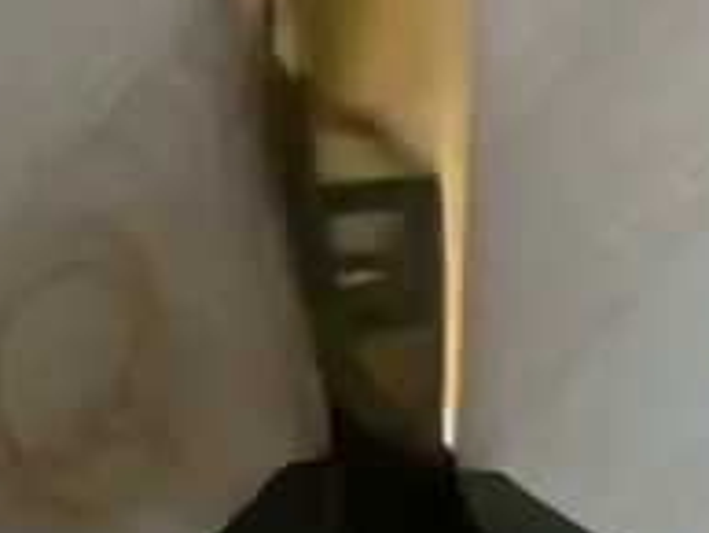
Measured from the camera, the silverware located at (380, 273) is 9.4 cm away.
The camera is separated from point (5, 218) by 8.9 cm.
The depth of point (450, 424) is 9.9 cm.
The actual distance between the silverware located at (380, 273) and point (277, 516) is close to 2.0 cm.
Point (214, 207) lies at a distance from point (5, 218) of about 1.6 cm.
